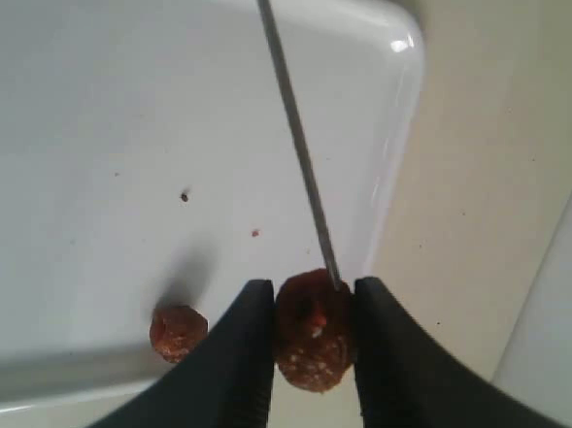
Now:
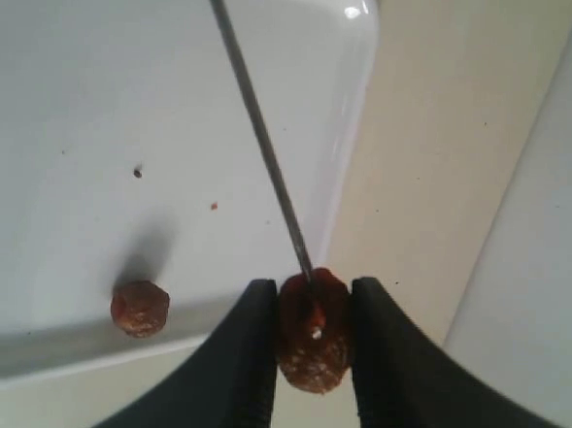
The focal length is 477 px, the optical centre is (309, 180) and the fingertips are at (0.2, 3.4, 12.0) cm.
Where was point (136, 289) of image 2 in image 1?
[176, 314]
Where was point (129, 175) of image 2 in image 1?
[176, 199]
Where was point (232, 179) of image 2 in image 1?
[276, 205]
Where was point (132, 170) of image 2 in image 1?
[179, 194]
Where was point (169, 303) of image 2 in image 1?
[207, 329]
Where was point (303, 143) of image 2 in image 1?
[346, 173]
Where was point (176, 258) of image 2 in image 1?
[216, 284]
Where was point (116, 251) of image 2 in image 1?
[158, 275]
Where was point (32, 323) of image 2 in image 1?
[72, 345]
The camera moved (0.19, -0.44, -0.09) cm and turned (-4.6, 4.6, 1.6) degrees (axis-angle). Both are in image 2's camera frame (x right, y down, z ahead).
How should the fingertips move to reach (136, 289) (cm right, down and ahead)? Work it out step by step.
Match in image 1: (176, 314)
Lens distortion: small
Without the rotation = (176, 314) rotated by (4.6, -4.6, -1.6) degrees = (140, 281)
Shift in y = 281 - 289 = -8 px, too small to triangulate
Estimated depth: about 21.5 cm
Right of the camera = (x - centre x) * depth / focal length = (136 - 309) * 21.5 / 477 = -7.8 cm
Down from the camera = (y - centre y) * depth / focal length = (289 - 180) * 21.5 / 477 = 4.9 cm
From the fingertips = (right, down, depth) - fingertips = (-7.8, 4.9, 21.5) - (0.2, 3.4, 12.0) = (-8.0, 1.5, 9.5) cm
Between the fingers? no
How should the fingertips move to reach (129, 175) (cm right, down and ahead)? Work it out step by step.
Match in image 1: (176, 199)
Lens distortion: small
Without the rotation = (176, 199) rotated by (4.6, -4.6, -1.6) degrees = (134, 165)
Shift in y = 165 - 175 = -10 px
Pixels from centre = 165 - 180 = -15 px
Depth = (focal length * move down - pixels from centre * move ahead) / shift = (477 * (-0.44) - (-15) * (-0.09)) / (-10) = (-209.88 - 1.35) / (-10) = -211.23 / (-10) = 21.1 cm
Right of the camera = (x - centre x) * depth / focal length = (129 - 309) * 21.1 / 477 = -8.0 cm
Down from the camera = (y - centre y) * depth / focal length = (175 - 180) * 21.1 / 477 = -0.2 cm
From the fingertips = (right, down, depth) - fingertips = (-8.0, -0.2, 21.1) - (0.2, 3.4, 12.0) = (-8.2, -3.6, 9.1) cm
Between the fingers? no
